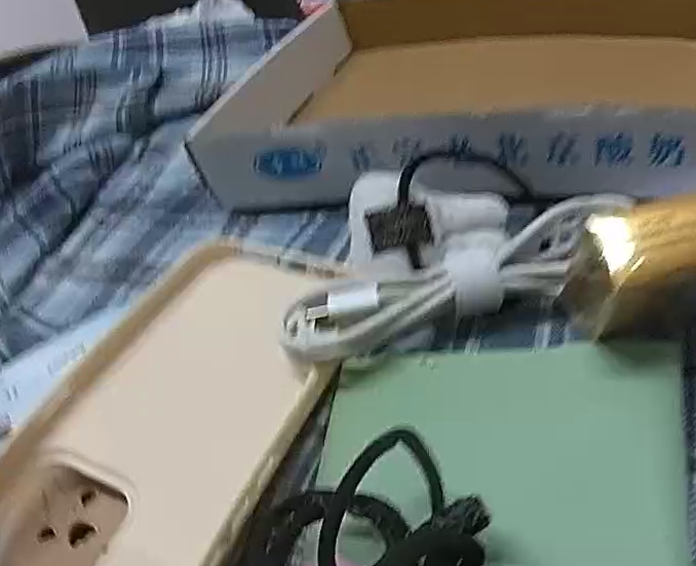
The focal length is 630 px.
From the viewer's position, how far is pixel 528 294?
0.186 m

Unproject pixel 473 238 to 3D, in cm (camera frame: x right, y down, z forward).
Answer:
(4.0, -1.5, 20.3)

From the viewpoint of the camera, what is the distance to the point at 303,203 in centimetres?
27.5

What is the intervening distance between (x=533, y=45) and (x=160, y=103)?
0.232m

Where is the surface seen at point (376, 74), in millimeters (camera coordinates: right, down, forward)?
(13, -128, 371)

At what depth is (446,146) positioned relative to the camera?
9.00 inches

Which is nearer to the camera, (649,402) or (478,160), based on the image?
(649,402)

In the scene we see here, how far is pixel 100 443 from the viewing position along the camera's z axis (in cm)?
16.7

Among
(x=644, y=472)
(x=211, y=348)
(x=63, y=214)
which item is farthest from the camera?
(x=63, y=214)

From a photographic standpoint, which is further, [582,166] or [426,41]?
[426,41]

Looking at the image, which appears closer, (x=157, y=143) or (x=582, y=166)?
(x=582, y=166)

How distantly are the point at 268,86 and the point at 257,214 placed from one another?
0.082 metres

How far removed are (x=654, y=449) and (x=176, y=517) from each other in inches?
4.69

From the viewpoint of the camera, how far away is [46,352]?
20.7cm

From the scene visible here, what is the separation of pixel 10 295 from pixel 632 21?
0.378 metres

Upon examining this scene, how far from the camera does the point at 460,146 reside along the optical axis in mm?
227

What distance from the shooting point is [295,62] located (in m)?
0.352

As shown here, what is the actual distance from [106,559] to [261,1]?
1.148m

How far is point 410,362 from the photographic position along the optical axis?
0.592 ft

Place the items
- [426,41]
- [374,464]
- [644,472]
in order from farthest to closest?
[426,41], [374,464], [644,472]

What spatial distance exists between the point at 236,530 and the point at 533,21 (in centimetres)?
33.5

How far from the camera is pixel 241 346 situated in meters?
0.196

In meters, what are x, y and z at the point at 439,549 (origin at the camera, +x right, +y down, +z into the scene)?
(0.018, 0.053, 0.118)
